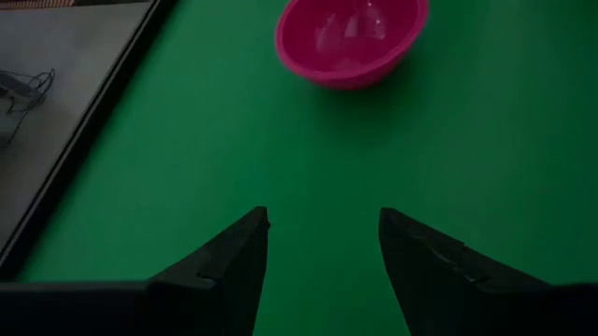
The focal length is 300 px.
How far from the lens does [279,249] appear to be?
23.5 centimetres

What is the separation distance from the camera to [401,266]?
86 millimetres

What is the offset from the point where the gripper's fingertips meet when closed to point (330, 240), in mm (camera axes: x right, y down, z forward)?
(11, 33, 116)

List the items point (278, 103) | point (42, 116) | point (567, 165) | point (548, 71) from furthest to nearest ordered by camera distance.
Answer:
1. point (42, 116)
2. point (278, 103)
3. point (548, 71)
4. point (567, 165)

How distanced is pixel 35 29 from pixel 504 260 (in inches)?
152.68

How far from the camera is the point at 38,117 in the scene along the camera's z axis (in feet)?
7.01

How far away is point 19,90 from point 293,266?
313.4 centimetres

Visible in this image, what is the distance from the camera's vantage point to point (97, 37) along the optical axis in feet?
7.65

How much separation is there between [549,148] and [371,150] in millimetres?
117

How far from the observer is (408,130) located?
0.24 metres

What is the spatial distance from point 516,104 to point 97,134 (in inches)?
17.10

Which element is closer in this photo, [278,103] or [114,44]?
[278,103]

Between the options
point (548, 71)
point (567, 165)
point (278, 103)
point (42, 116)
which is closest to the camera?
point (567, 165)

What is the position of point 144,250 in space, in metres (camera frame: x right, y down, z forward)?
(-0.145, 0.073, 0.277)

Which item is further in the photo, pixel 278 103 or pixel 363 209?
pixel 278 103

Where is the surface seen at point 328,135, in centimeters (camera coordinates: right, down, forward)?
(2.3, -3.2, 26.3)

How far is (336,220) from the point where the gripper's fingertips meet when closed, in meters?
0.12

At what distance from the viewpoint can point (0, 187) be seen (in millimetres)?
1953

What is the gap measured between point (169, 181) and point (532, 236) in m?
0.30

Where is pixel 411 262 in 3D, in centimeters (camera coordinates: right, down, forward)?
(2.9, 2.4, 8.0)

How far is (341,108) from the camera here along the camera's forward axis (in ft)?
0.88

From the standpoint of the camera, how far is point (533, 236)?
18.5 centimetres

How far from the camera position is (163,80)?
36.9 centimetres

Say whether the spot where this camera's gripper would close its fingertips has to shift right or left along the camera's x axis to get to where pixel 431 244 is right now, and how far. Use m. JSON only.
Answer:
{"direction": "right", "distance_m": 0.022}

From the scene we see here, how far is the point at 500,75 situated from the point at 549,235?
4.87 inches

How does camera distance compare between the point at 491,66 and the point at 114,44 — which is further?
the point at 114,44

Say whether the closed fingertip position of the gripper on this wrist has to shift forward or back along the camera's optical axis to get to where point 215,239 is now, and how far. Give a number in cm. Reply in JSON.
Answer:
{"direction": "back", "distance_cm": 3.1}
